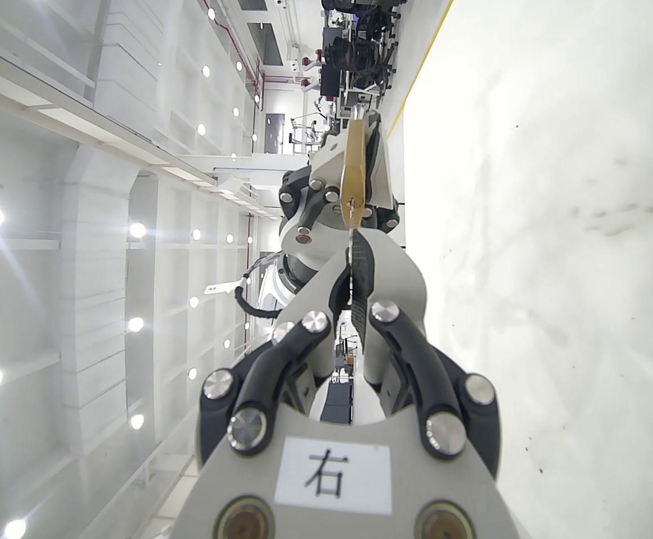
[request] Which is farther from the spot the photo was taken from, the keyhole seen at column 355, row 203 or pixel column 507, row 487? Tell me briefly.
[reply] That's pixel column 507, row 487.
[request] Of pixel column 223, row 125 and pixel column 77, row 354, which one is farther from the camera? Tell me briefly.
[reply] Pixel column 223, row 125 is further.
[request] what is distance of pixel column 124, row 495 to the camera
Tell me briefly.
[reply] Depth: 3.23m.
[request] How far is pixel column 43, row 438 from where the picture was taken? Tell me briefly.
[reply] The camera is 2.50m from pixel column 43, row 438.
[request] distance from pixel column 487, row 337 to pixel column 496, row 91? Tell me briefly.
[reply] Looks like 0.25m.
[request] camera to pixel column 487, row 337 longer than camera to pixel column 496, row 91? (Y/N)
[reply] Y.
